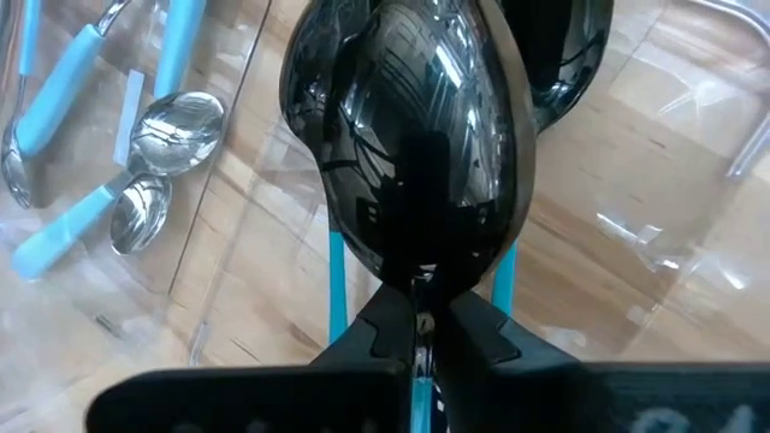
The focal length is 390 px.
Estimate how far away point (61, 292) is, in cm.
21.3
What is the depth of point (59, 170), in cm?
20.2
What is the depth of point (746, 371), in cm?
3.5
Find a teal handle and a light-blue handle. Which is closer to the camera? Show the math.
Teal handle: at (185, 30), depth ≈ 15.7 cm
Light-blue handle: at (49, 244), depth ≈ 19.5 cm
Depths: 15.7 < 19.5
Closer to the camera: teal handle
